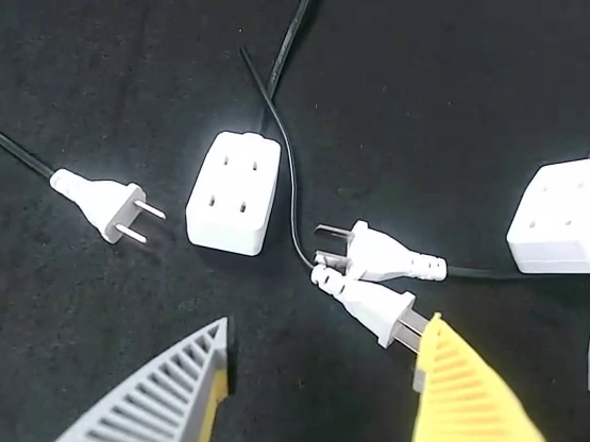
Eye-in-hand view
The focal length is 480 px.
<question>After flipping this image so left swaps with right, is the plug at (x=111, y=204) on the right or left?</question>
<answer>right</answer>
<question>Suppose someone rolled the plug directly at the white outlet block at (x=229, y=209). Would it head toward the right or left of the photo?</question>
<answer>right</answer>
